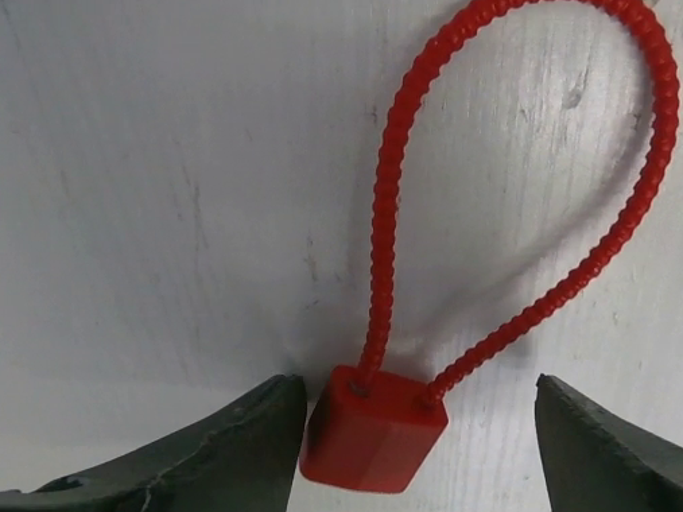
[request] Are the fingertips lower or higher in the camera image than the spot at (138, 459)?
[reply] Higher.
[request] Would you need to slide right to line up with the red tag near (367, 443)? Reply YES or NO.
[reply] NO.
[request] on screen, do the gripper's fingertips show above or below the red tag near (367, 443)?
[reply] Above.
